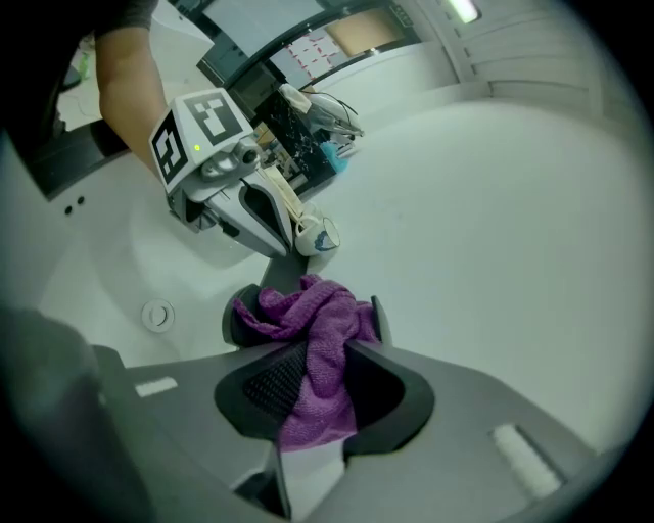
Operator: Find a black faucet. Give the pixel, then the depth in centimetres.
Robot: I can't answer that: there isn't a black faucet in the photo.
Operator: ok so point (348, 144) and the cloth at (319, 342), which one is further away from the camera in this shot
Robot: Point (348, 144)
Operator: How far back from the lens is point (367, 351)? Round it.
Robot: 8 cm
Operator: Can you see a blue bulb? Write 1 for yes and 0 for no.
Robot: 0
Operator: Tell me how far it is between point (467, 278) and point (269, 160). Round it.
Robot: 102 cm
